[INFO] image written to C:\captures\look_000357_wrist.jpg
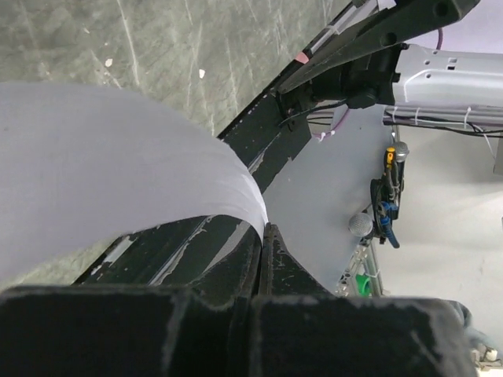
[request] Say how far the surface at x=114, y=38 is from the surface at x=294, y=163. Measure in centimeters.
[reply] approximately 32.6 cm
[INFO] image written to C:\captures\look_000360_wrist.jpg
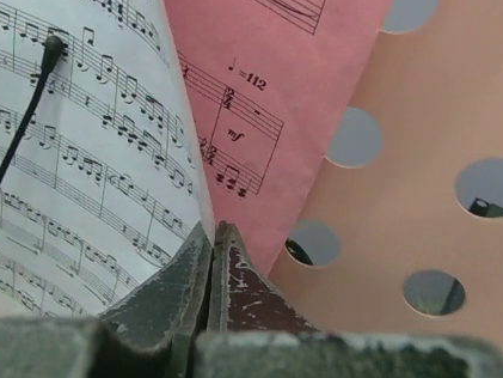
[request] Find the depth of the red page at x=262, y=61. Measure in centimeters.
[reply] approximately 14.2 cm
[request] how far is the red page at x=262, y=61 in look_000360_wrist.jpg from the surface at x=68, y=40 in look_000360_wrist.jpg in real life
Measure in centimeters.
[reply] approximately 5.5 cm
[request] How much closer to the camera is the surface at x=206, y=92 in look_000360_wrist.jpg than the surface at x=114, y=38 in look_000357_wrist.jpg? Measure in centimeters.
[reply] 16.3 cm
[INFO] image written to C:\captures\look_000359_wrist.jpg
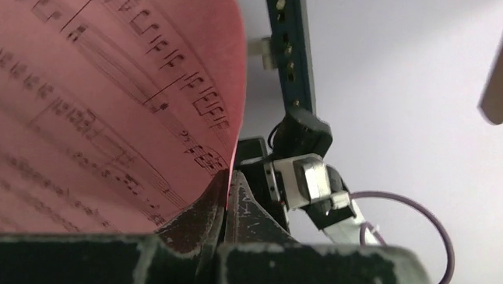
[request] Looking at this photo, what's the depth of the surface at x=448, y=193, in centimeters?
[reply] approximately 83.6 cm
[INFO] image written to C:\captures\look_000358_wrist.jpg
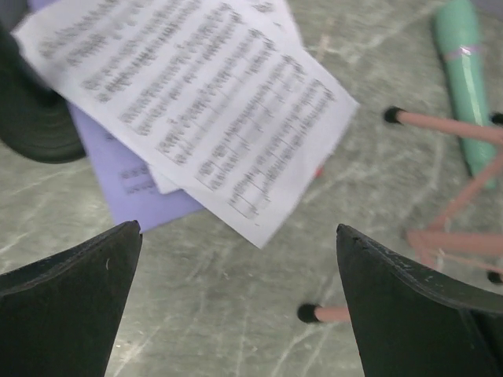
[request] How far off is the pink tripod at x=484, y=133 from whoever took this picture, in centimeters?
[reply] approximately 28.8 cm
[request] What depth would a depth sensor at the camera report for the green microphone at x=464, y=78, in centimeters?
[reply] approximately 41.4 cm
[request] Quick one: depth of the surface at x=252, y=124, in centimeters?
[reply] approximately 36.3 cm
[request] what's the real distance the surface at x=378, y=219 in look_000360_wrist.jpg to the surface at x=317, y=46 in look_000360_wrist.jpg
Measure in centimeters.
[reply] approximately 6.0 cm
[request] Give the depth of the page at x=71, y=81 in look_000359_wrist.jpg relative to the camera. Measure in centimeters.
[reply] approximately 15.1 cm
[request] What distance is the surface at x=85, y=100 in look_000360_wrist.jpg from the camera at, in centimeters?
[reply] approximately 15.2 cm
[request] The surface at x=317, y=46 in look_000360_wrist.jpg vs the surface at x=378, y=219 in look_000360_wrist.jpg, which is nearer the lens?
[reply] the surface at x=317, y=46 in look_000360_wrist.jpg
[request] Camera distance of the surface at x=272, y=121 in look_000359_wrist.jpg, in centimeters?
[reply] approximately 88.0 cm
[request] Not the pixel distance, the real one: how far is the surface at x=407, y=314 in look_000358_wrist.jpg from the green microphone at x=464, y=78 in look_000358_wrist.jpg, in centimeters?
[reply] approximately 43.3 cm
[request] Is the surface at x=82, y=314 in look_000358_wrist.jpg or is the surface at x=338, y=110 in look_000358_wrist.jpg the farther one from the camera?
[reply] the surface at x=338, y=110 in look_000358_wrist.jpg
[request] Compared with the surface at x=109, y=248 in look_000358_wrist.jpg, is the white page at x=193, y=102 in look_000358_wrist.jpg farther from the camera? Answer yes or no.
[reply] yes
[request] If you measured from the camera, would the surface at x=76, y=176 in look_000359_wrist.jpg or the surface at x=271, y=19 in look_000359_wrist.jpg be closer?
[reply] the surface at x=76, y=176 in look_000359_wrist.jpg
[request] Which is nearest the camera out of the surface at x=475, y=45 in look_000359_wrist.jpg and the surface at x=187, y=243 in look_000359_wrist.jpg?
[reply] the surface at x=187, y=243 in look_000359_wrist.jpg
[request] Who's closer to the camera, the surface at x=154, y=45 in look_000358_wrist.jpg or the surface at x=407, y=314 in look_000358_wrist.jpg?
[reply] the surface at x=407, y=314 in look_000358_wrist.jpg
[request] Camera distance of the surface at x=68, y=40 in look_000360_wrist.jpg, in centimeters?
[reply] approximately 14.4 cm
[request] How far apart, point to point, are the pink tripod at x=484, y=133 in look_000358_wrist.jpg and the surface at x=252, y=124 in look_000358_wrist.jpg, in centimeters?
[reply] approximately 21.3 cm
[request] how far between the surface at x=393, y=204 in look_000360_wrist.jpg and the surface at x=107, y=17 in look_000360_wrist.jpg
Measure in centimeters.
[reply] approximately 10.0 cm
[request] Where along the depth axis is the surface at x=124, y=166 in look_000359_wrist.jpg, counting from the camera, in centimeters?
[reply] approximately 16.9 cm
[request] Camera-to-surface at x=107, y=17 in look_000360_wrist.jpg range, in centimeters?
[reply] approximately 13.6 cm
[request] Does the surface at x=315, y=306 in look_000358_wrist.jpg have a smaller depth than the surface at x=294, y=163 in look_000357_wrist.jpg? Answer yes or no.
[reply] yes
